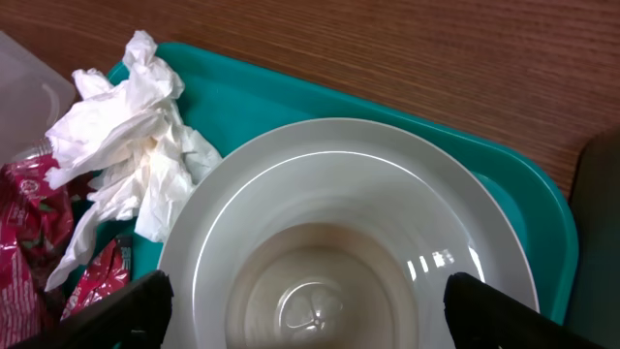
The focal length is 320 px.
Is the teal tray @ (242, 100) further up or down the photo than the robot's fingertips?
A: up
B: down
A

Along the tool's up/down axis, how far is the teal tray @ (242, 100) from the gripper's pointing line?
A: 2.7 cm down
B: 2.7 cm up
B

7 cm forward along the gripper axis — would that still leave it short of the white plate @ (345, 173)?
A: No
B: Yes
B

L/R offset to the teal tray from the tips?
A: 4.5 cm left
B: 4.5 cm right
A

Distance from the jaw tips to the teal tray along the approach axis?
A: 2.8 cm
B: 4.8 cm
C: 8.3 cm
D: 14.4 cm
D

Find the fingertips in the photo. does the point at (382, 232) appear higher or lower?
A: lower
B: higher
B

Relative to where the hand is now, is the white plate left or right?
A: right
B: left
A

